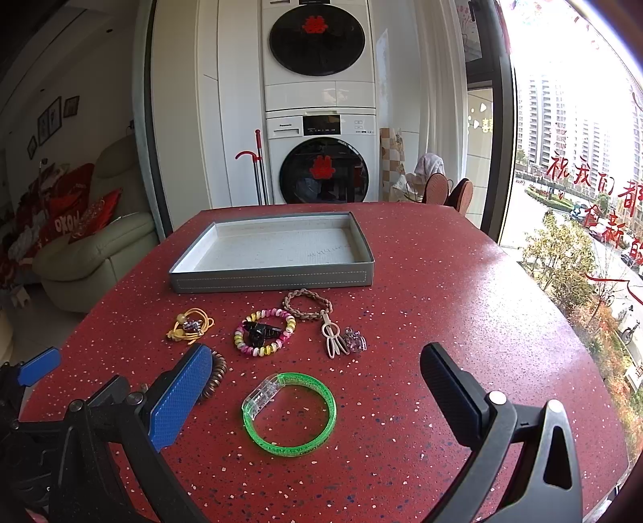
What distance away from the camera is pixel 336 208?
2.034ft

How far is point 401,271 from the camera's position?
13.98 inches

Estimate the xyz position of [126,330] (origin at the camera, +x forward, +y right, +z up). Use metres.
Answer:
(0.263, -0.261, -0.077)

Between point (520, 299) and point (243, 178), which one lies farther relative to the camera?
point (243, 178)

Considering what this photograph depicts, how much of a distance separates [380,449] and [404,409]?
0.042m

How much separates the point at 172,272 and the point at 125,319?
108mm

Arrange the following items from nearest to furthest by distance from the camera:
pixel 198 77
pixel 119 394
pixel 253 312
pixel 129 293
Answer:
pixel 119 394, pixel 253 312, pixel 129 293, pixel 198 77

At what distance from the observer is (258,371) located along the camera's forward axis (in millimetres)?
219

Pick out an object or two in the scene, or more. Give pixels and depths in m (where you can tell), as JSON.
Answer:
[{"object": "green bangle", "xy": [289, 413]}, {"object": "window", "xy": [582, 160]}, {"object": "pink-yellow beaded bracelet", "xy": [265, 337]}, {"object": "empty grey tray", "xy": [273, 277], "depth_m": 0.316}, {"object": "braided brown keyring", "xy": [307, 308]}, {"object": "yellow hair tie", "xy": [191, 325]}]

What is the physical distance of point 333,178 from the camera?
4.210 ft

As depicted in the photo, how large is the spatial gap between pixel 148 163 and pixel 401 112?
1445 millimetres

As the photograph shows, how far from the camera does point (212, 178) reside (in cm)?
108.8

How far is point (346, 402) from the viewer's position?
18.7 centimetres

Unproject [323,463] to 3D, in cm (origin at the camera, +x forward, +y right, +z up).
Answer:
(14.2, 0.7, -13.7)

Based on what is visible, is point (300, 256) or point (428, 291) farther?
point (300, 256)

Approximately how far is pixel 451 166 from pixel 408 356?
3.811 ft

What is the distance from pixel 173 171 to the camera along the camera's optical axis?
0.984 meters

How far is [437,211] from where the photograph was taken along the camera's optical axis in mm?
589
